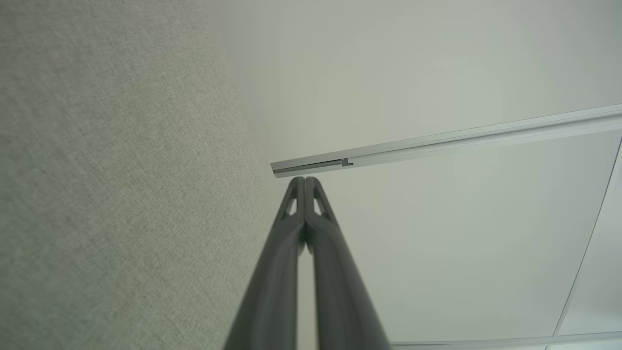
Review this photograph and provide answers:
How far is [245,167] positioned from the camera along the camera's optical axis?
12.82 inches

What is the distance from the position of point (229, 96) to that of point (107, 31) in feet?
0.537

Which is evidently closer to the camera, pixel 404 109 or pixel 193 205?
pixel 193 205

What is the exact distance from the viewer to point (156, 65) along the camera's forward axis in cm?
20.4

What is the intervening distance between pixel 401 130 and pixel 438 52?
205 millimetres

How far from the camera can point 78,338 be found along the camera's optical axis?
0.119 metres

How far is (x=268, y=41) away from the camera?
0.595 m

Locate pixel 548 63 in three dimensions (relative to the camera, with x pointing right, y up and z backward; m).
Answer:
(0.553, 0.241, -0.534)

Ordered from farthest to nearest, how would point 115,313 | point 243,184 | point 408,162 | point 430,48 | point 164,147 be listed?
point 408,162 → point 430,48 → point 243,184 → point 164,147 → point 115,313

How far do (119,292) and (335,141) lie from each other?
612 mm

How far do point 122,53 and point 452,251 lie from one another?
969mm

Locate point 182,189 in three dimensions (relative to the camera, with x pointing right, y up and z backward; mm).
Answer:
(-113, -20, -208)

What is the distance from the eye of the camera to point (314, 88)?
2.098 feet

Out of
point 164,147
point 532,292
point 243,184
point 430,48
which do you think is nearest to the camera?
point 164,147

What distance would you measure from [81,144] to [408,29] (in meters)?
0.628

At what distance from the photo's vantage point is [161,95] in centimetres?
20.4

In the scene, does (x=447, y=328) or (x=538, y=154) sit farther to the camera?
(x=447, y=328)

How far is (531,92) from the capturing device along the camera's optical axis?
569 mm

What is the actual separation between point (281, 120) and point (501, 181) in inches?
25.95

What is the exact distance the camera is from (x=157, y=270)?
0.561 ft

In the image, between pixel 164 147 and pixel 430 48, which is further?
pixel 430 48

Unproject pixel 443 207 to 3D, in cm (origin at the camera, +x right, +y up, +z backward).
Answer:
(41.3, -12.8, -74.7)

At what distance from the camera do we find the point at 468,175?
68.7cm
